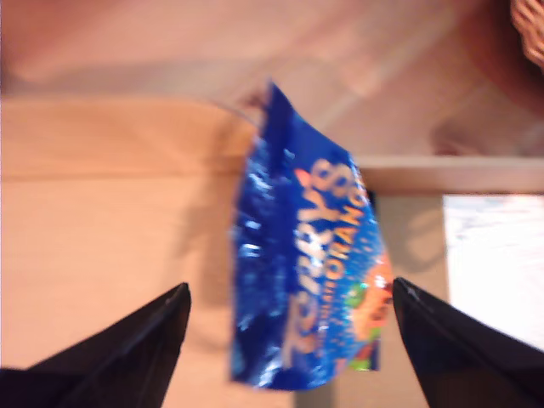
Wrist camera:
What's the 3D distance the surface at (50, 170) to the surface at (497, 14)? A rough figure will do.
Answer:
Straight line: 321 mm.
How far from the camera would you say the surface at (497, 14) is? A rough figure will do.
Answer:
Its depth is about 282 mm.
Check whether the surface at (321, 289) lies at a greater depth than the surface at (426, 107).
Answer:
nope
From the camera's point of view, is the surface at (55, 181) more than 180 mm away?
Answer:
yep
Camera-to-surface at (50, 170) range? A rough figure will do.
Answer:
About 221 mm.
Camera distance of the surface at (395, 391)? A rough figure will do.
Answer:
That's 232 mm.
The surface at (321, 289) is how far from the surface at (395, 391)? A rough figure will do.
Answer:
I get 116 mm.
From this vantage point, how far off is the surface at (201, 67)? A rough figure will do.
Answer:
244 mm from the camera.
